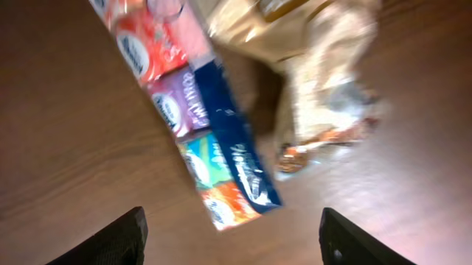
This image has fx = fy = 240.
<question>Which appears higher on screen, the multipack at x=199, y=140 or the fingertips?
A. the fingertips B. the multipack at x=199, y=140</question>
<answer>B</answer>
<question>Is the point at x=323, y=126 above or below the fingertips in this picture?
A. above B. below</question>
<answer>A</answer>
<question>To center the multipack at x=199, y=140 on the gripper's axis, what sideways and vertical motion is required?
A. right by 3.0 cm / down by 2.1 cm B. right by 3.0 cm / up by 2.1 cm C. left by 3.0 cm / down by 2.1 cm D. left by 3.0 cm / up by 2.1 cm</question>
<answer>C</answer>
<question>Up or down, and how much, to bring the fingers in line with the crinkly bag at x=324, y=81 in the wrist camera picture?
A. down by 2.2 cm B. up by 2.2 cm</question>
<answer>B</answer>
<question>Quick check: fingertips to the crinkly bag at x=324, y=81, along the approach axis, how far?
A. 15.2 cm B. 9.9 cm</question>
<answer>A</answer>
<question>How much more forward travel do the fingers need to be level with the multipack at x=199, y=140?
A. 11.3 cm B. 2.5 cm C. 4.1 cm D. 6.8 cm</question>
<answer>A</answer>
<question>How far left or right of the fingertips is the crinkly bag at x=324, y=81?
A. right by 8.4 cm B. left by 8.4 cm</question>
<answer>A</answer>
